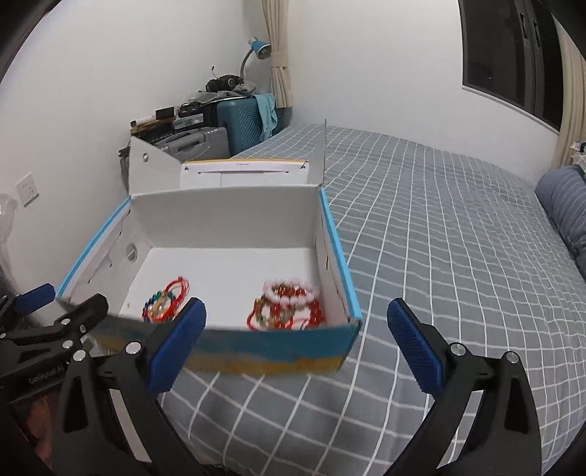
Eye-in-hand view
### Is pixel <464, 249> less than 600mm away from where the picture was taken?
yes

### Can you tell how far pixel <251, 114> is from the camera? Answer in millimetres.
around 955mm

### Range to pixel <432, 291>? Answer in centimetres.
around 30.8cm

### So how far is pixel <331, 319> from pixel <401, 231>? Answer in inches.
around 11.7in

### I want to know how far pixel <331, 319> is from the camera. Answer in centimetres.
around 24.1cm

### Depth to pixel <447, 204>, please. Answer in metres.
around 0.581m

